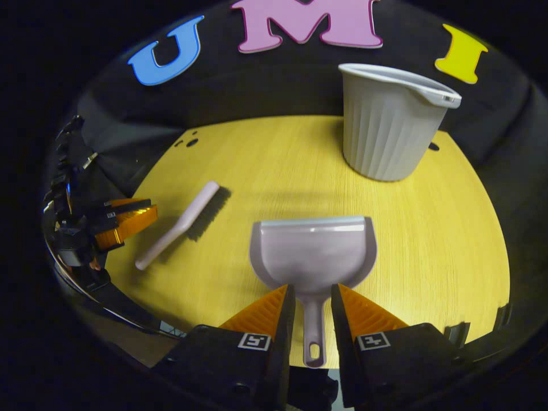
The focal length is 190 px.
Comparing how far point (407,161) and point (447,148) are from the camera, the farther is point (447,148).
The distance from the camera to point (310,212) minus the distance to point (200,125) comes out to -35.6cm.
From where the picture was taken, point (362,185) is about 34.5cm away.
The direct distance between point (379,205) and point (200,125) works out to 77.5cm.
